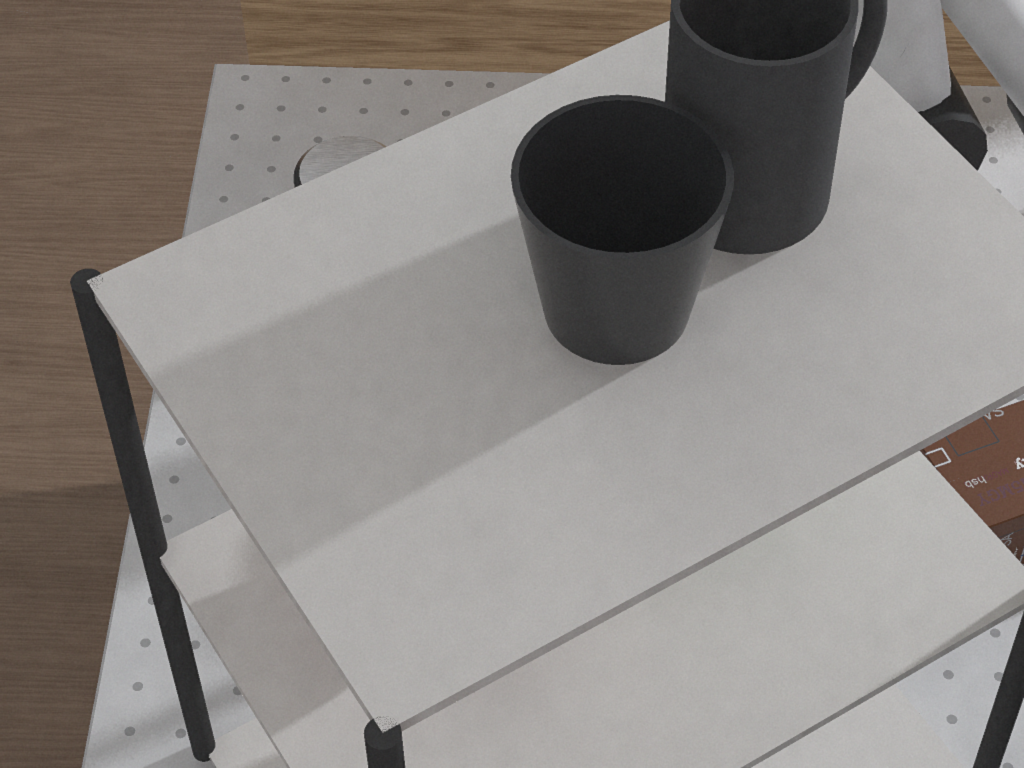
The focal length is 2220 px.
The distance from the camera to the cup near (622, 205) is 35.6 inches.
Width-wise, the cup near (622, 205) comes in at 3.1 inches.
